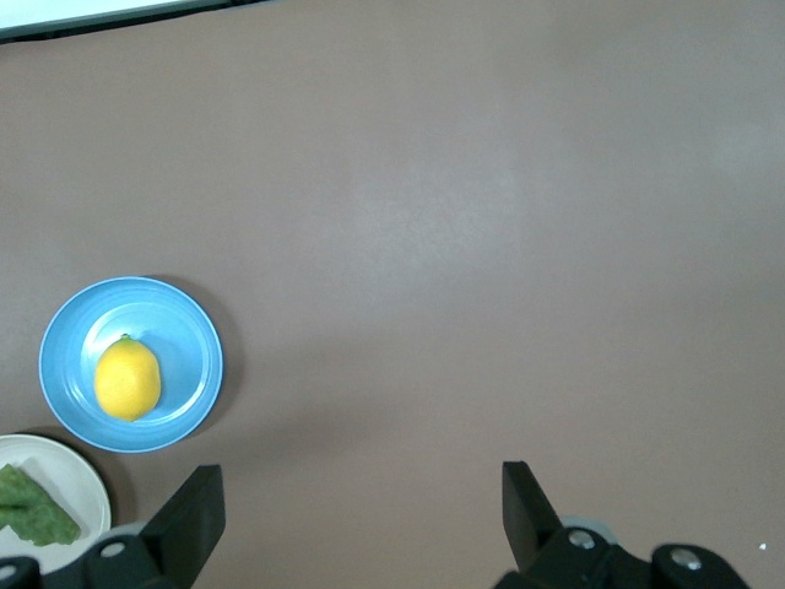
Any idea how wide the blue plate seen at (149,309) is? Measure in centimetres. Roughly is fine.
The blue plate seen at (149,309): about 20 centimetres.

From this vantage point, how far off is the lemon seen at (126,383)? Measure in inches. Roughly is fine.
Its depth is about 19 inches.

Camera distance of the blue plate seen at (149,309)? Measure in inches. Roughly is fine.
It's about 21 inches away.

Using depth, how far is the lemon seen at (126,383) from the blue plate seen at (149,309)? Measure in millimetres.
That's roughly 93 millimetres.

